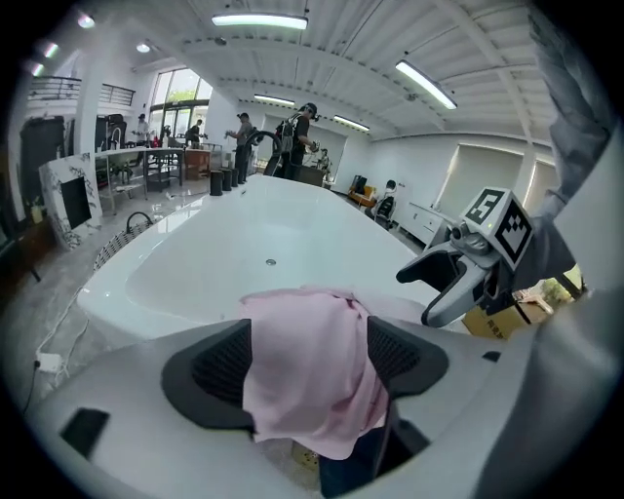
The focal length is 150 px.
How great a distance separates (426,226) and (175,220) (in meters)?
3.42

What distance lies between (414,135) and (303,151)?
391.2 centimetres

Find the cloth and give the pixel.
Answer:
(303, 322)

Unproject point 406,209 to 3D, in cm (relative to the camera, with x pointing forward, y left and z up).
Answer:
(303.8, -220.2, 93.1)

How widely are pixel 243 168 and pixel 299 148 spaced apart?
134.5cm

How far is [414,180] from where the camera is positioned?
3247mm

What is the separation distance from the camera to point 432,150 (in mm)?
2666

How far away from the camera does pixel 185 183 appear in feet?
8.31

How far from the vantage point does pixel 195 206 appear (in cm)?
33.8

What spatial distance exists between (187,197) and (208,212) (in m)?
2.43

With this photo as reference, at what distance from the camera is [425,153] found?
9.401 feet

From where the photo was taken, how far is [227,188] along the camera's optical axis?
530mm

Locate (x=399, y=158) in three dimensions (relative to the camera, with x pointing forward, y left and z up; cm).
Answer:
(373.2, -269.8, 279.8)

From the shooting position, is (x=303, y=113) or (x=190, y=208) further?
(x=303, y=113)

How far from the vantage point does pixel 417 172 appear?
3.15 meters

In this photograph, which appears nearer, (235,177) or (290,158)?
(235,177)

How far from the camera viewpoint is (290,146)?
161.1 centimetres
